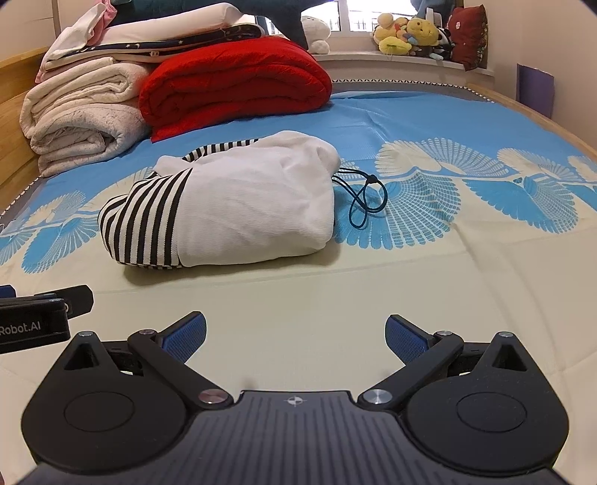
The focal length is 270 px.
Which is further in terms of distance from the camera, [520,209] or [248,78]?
[248,78]

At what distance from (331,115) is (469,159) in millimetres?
409

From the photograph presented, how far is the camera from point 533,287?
22.6 centimetres

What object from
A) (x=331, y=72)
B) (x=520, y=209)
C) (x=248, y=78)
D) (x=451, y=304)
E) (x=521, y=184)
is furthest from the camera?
(x=331, y=72)

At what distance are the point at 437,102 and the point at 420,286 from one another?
0.877 m

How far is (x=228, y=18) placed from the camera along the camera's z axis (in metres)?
0.634

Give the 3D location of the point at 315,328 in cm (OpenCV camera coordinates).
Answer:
(1.6, 6.7, 23.0)

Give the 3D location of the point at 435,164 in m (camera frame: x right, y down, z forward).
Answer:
(0.251, -0.153, 0.447)

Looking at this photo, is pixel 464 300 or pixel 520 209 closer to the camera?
pixel 464 300

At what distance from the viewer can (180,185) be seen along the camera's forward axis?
0.916 feet

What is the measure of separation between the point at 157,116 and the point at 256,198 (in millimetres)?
684

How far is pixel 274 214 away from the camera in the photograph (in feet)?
0.894

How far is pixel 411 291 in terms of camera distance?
24.9 centimetres

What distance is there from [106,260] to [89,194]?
35.0 centimetres

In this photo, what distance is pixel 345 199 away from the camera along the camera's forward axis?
0.373m

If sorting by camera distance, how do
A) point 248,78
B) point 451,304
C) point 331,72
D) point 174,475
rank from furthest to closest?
point 331,72, point 248,78, point 451,304, point 174,475

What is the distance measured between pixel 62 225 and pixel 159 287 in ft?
1.317

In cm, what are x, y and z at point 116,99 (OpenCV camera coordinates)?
(-57.3, -48.0, 67.3)

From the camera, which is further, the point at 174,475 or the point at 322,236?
the point at 322,236

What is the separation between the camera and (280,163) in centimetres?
30.3

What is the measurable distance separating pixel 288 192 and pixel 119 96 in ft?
2.625

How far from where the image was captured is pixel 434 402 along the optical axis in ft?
0.168

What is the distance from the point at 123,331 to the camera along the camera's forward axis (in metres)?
0.242
